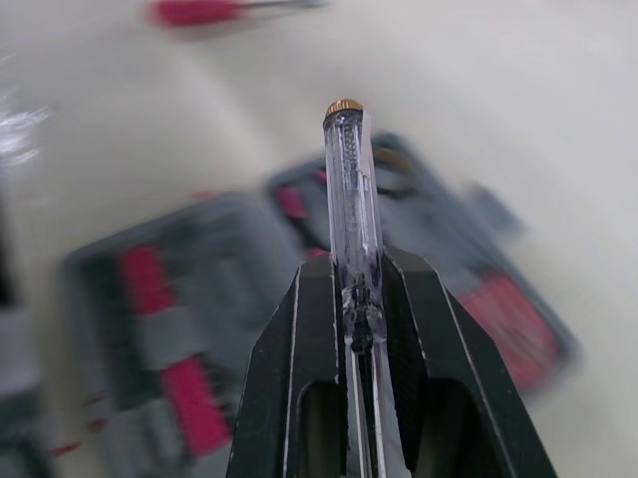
Need depth of point (411,352) from the camera. Use cm. Format: JSON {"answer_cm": 6.4}
Need depth of point (358,142) from the camera. Use cm. Format: JSON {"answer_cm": 10.5}
Next: point (462,353) or point (258,195), which is closer to the camera? Format: JSON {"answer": "point (462,353)"}
I'm checking: point (457,224) further than 10 centimeters from the camera? Format: JSON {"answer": true}
From where this photo was taken, how far away is point (402,165)? Use cm. Format: JSON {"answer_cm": 28.6}
Give me the range from the camera to point (262,209). Use cm. Format: JSON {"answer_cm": 25.8}
